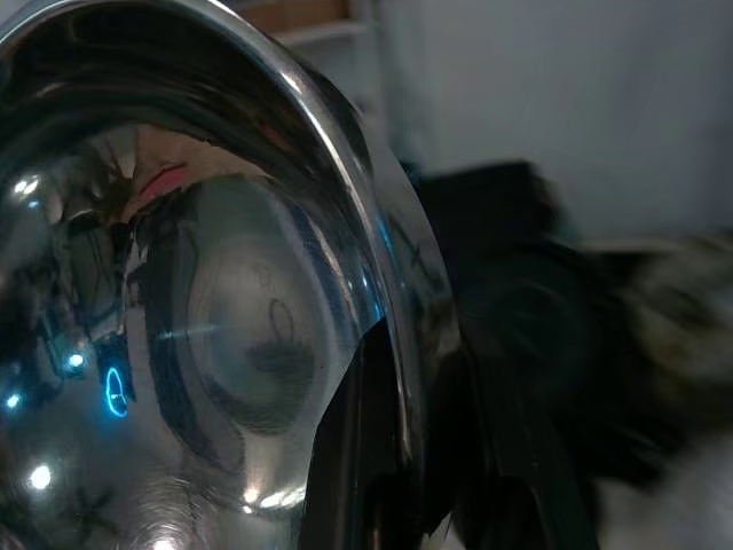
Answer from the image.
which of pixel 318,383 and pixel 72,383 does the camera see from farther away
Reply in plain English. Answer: It would be pixel 72,383.
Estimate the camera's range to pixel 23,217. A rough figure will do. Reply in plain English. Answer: 0.15 meters or so.
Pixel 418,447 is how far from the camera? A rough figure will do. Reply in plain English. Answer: Somewhere near 0.07 meters.
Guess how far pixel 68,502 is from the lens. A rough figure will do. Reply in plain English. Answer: I'd estimate 0.15 meters.
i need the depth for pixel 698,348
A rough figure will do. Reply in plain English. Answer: Estimated at 0.85 meters.
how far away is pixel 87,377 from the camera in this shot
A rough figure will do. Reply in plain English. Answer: The camera is 0.16 meters from pixel 87,377.
